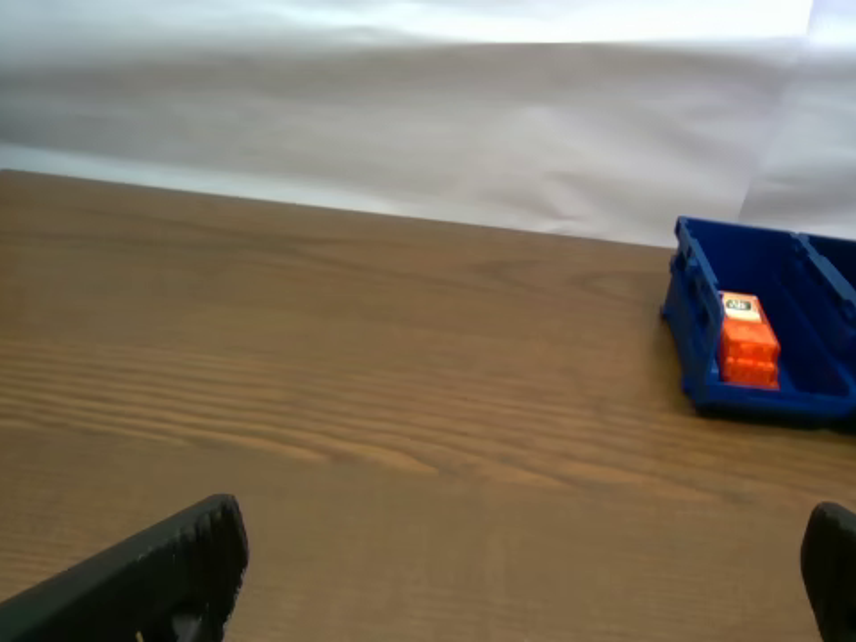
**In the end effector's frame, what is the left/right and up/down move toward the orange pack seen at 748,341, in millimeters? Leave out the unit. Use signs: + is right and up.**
[+143, -113]

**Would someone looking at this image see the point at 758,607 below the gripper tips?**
yes

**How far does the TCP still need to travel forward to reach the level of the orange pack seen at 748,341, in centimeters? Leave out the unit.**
28.6

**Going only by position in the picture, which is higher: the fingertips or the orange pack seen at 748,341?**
the orange pack seen at 748,341

